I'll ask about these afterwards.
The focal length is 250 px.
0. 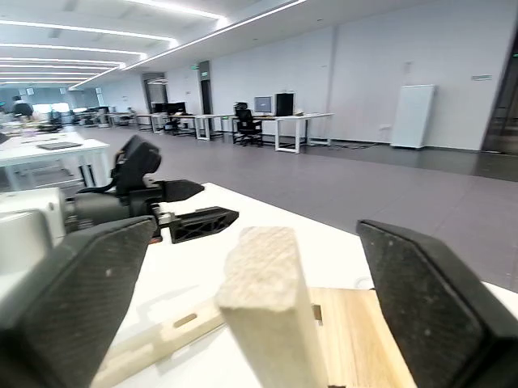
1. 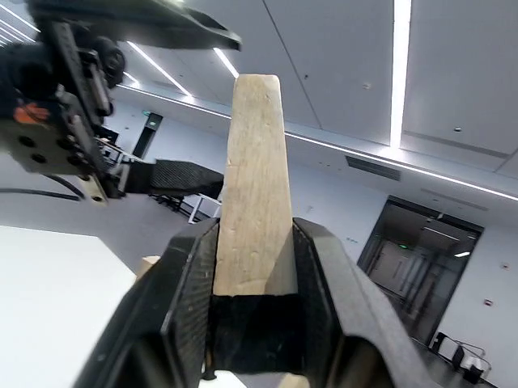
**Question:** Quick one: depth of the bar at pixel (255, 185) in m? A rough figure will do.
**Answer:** 0.10 m

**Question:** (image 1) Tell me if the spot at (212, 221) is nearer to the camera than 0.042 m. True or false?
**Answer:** false

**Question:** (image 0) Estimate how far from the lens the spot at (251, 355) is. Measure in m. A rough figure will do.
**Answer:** 0.07 m

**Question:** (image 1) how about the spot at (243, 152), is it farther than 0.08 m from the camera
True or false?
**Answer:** true

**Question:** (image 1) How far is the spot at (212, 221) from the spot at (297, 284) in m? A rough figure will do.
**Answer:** 0.04 m

